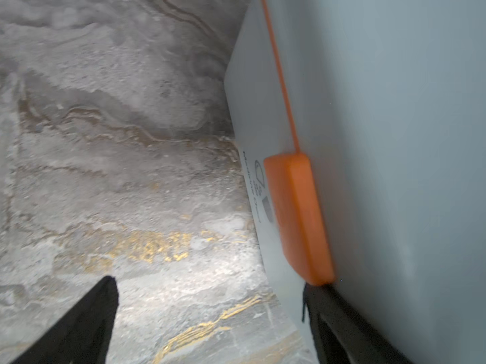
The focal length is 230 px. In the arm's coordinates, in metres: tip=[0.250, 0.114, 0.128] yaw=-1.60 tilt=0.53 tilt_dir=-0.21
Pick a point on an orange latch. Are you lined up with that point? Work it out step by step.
Orange latch: pixel (297, 215)
Going straight down, the gripper lands at: (202, 226)
Gap right in the image ≈ 0.027 m
Gap up in the image ≈ 0.032 m
Image right, in the arm's axes = (cos(yaw), sin(yaw)) = (cos(-1.60), sin(-1.60)) = (-0.029, -1.000)
Image up, in the arm's axes = (-sin(yaw), cos(yaw)) = (1.000, -0.029)
Move = gap right * image right + gap up * image up = 0.027 * (-0.029, -1.000) + 0.032 * (1.000, -0.029) = (0.031, -0.028) m
Goal = tip + move = (0.250, 0.114) + (0.031, -0.028) = (0.281, 0.086) m
Distance to move = sqrt(0.031^2 + (-0.028)^2) = 0.042 m
Lined up (within 0.02 m)? 0.042 >= 0.02, so no
